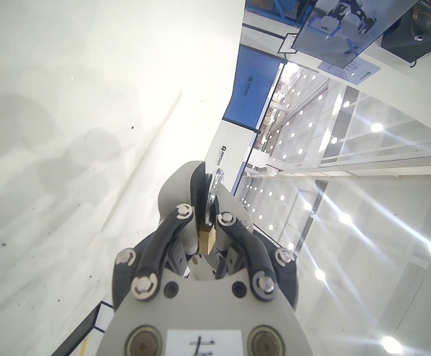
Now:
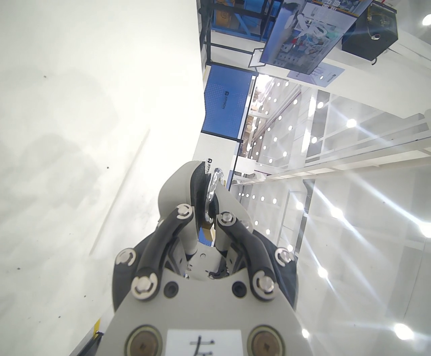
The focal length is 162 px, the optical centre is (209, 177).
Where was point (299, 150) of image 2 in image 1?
[317, 149]
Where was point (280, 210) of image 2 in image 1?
[287, 207]
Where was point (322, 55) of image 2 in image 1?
[359, 49]
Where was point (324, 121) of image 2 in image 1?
[347, 121]
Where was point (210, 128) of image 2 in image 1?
[230, 115]
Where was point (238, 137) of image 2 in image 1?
[256, 128]
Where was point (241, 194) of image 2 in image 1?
[250, 186]
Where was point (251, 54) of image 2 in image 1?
[283, 38]
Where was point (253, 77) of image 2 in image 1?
[281, 64]
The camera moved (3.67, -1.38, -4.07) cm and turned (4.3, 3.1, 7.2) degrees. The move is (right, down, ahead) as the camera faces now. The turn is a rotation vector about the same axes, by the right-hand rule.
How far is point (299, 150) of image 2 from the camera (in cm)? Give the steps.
Same point in image 1: (317, 149)
Lens distortion: small
With the camera's turn undone = (317, 149) rotated by (-4.3, -3.1, -7.2) degrees = (300, 150)
Disparity in x = 300 - 299 = 1 px, too small to triangulate
Estimated depth: about 642.3 cm
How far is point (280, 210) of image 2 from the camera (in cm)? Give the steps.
Same point in image 1: (287, 207)
Lens distortion: small
With the camera's turn undone = (287, 207) rotated by (-4.3, -3.1, -7.2) degrees = (281, 209)
Disparity in x = 281 - 280 = 1 px, too small to triangulate
Estimated depth: about 737.8 cm
